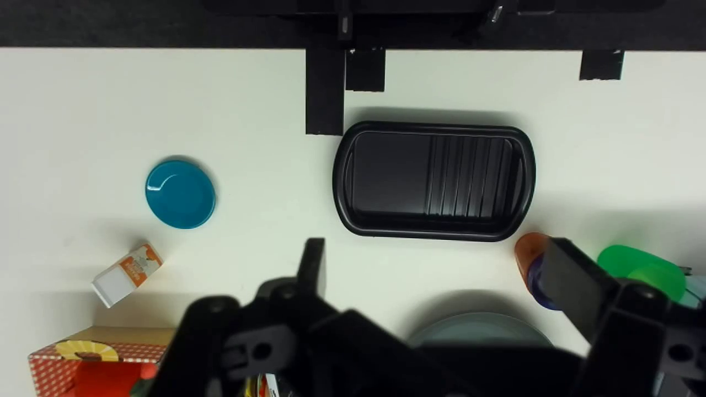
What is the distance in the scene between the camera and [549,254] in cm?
15.5

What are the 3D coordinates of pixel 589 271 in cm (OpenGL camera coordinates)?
(7.5, -2.3, -12.9)

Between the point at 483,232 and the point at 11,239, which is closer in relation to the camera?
the point at 483,232

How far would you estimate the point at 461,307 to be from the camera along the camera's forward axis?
0.603 metres

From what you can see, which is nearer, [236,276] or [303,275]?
[303,275]

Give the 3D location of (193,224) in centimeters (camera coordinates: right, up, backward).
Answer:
(-22.9, -3.6, -57.5)

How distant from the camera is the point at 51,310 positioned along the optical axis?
0.642m

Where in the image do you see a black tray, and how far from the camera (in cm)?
(391,176), 54.5 cm

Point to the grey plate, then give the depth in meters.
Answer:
[480, 328], 0.603 meters

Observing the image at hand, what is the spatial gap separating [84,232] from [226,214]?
0.720ft

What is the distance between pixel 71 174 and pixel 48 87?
0.118 metres

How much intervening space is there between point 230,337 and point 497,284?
1.811 feet

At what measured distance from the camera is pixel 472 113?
518 mm

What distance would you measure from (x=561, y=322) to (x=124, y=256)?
2.088ft

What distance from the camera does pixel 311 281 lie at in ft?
0.410

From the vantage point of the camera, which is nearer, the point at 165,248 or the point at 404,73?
the point at 404,73

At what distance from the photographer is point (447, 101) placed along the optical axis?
516 mm

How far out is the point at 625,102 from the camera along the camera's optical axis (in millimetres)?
504

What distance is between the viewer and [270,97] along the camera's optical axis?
20.74 inches
